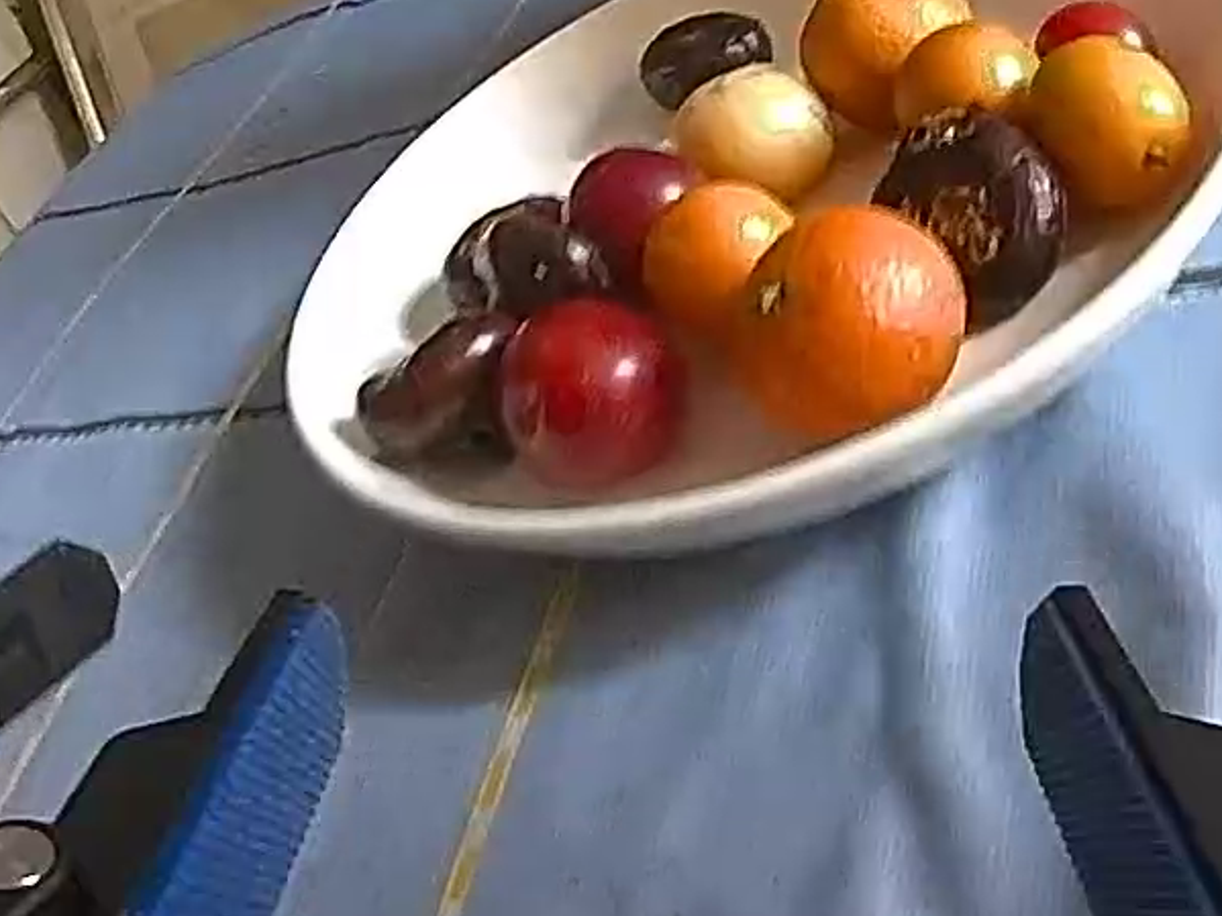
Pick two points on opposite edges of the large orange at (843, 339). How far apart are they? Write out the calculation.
Physical size: about 4.5 cm
Edge pixels: (795, 436), (904, 219)
Size in the image = sqrt((904 - 795)^2 + (436 - 219)^2) = 243 px
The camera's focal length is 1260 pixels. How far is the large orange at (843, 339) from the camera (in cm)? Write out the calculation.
Depth = focal length * physical size / size in the image = 1260 * 4.5 / 243 = 23.3 cm
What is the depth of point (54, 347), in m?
0.494
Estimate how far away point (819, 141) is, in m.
0.319
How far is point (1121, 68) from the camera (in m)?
0.255
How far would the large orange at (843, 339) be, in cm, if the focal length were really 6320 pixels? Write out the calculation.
Depth = focal length * physical size / size in the image = 6320 * 4.5 / 243 = 117.0 cm
